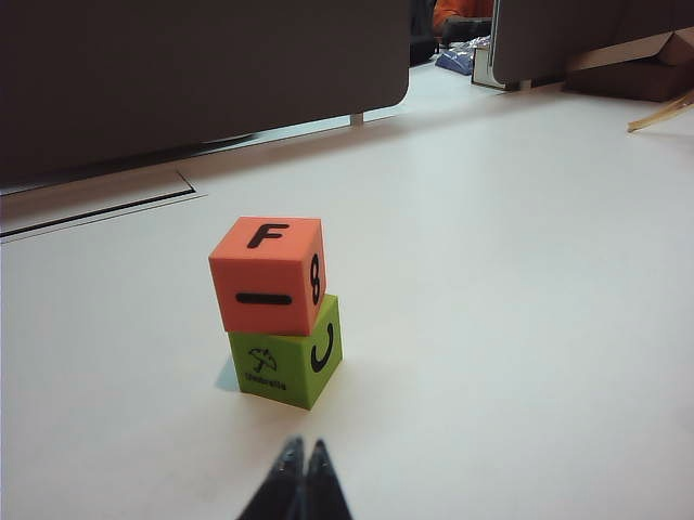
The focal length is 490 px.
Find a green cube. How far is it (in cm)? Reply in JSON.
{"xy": [287, 368], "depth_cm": 28.8}
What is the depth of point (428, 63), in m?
1.356
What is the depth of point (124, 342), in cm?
36.5
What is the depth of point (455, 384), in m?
0.313
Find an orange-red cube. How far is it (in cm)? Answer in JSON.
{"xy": [268, 265], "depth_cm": 25.9}
